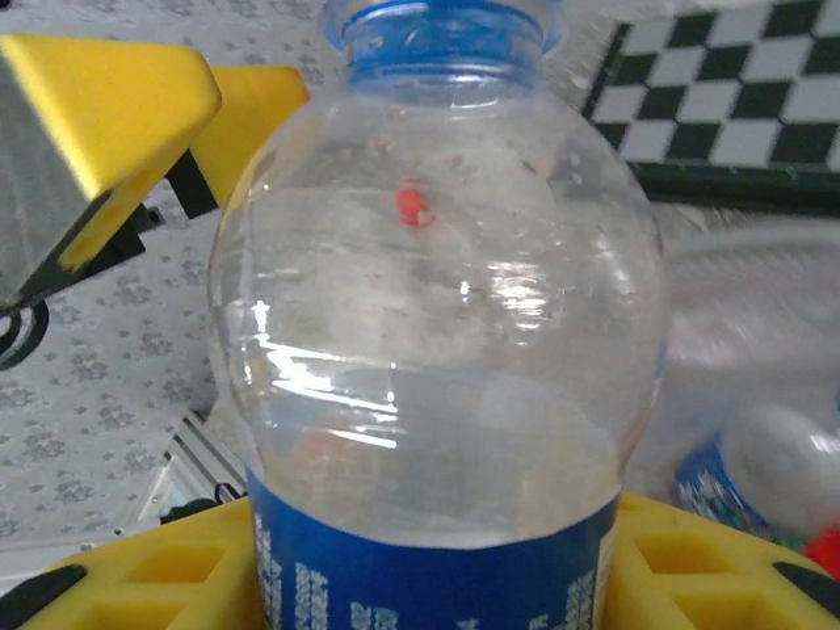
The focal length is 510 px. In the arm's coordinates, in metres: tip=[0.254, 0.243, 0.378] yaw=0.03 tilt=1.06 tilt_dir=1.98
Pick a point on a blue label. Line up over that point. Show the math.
Blue label: pixel (328, 578)
Where the gripper would land: (427, 509)
Error right in the picture ≈ 0.008 m (measured in the arm's xy plane; from this camera angle, the point appears left of the landing spot)
Error up in the picture ≈ -0.012 m
Picture right, in the arm's axes = (cos(yaw), sin(yaw)) = (cos(0.03), sin(0.03)) = (1.000, 0.030)
Picture up, in the arm's axes = (-sin(yaw), cos(yaw)) = (-0.030, 1.000)
Move = error right · picture right + error up · picture up = 0.008 · (1.000, 0.030) + (-0.012) · (-0.030, 1.000) = (0.008, -0.012) m
Goal = tip + move = (0.254, 0.243) + (0.008, -0.012) = (0.262, 0.231) m
Length of the move = √(0.008² + (-0.012)²) = 0.014 m
Lined up already (within 0.02 m)? 0.014 < 0.02, so yes
